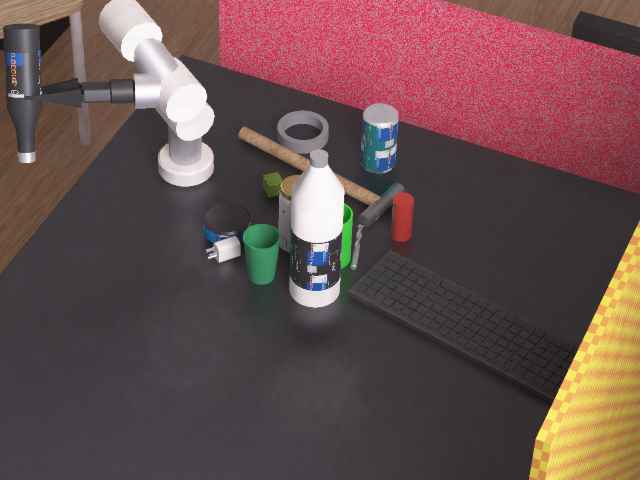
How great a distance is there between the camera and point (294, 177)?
3.231m

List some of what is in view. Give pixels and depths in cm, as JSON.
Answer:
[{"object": "bottle", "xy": [23, 84], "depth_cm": 309.2}]

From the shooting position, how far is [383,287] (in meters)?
3.217

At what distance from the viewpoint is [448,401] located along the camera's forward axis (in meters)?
3.053

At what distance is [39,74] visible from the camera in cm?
310.8

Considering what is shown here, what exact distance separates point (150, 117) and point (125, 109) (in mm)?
1430

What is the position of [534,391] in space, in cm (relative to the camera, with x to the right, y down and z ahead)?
(35.5, 25.1, 306.4)

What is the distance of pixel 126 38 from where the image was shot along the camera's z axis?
10.212 feet

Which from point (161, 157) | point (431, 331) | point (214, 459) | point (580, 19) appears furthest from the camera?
point (580, 19)

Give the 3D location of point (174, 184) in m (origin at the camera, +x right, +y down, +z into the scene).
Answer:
(-0.268, -0.102, 3.413)

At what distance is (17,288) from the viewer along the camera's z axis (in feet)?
10.552

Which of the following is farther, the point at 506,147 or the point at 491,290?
the point at 506,147

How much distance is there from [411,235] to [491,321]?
26.1 cm

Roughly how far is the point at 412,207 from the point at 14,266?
0.710 m

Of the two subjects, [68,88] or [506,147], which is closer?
[68,88]

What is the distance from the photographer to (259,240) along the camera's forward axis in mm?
3231

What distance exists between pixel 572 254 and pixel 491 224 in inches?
6.26

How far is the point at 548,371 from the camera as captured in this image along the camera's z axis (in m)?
3.088
